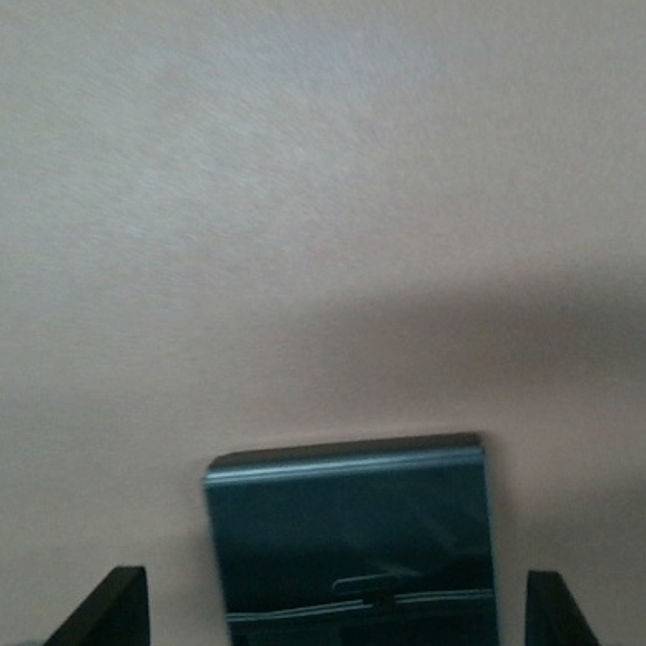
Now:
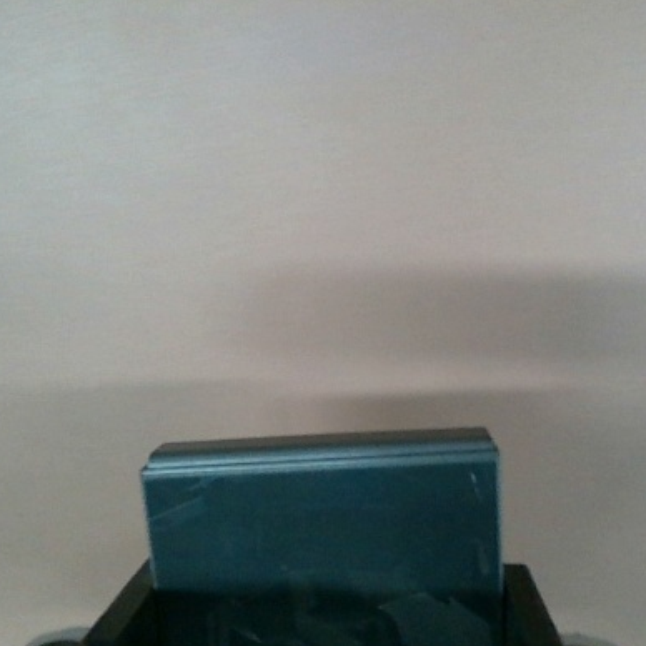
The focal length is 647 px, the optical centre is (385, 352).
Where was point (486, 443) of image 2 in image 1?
moved
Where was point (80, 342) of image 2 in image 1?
[574, 58]
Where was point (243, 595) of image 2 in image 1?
moved
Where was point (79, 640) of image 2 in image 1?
on the gripper
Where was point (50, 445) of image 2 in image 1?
[544, 219]
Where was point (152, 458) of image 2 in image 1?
moved
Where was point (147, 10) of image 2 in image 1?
out of view
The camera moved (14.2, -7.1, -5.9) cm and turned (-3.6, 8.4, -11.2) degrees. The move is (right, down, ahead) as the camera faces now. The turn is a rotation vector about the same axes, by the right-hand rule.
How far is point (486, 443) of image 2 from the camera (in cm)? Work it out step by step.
Match in image 1: it moved, so can't triangulate
Depth ≈ 13.1 cm
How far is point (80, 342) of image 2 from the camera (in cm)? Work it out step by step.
Match in image 1: (574, 58)
Lens distortion: small
Corrected for the turn = (574, 58) rotated by (3.6, -8.4, 11.2) degrees = (535, 53)
Disparity in x = 535 - 80 = 455 px
Pixels from centre = 535 - 385 = 150 px
Depth = (focal length * move right - pixels from centre * move ahead) / disparity = (647 * 14.2 - 150 * (-5.9)) / 455 = (9187.4 - (-885)) / 455 = 10072.4 / 455 = 22.1 cm
